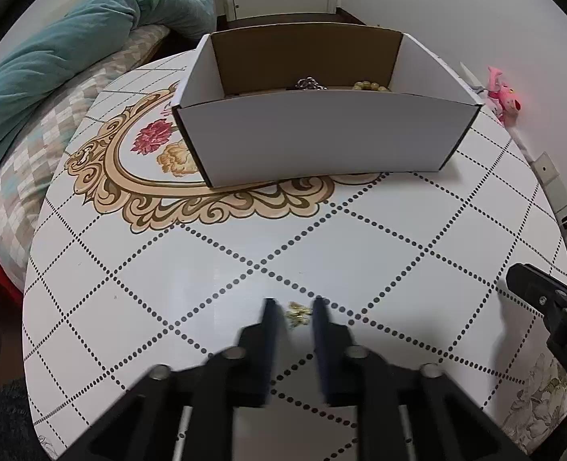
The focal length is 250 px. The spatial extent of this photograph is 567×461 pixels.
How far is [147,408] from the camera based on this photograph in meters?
0.049

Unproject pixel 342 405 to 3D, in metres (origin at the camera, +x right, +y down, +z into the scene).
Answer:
(0.019, 0.058, 0.065)

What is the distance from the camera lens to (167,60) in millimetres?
283

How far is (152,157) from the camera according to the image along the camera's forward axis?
0.186 meters

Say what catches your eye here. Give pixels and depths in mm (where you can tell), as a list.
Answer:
- white box (323, 137): 132 mm
- small gold trinket (299, 313): 129 mm
- silver chain (309, 84)
- table (371, 249): 142 mm

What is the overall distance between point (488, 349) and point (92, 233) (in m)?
0.308

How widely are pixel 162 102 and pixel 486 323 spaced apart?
1.174 feet

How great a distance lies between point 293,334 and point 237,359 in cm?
5.6

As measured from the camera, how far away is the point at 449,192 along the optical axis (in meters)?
0.159

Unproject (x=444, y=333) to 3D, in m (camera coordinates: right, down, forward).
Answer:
(0.098, 0.062, 0.117)

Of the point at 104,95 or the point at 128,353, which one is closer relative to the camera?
the point at 128,353

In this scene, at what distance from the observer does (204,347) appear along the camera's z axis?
0.122 metres

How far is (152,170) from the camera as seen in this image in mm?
179

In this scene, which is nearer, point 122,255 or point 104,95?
point 122,255

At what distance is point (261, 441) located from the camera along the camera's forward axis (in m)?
0.097

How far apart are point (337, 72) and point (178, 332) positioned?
0.823ft

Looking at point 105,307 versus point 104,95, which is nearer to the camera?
point 105,307

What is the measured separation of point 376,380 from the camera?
0.061 meters
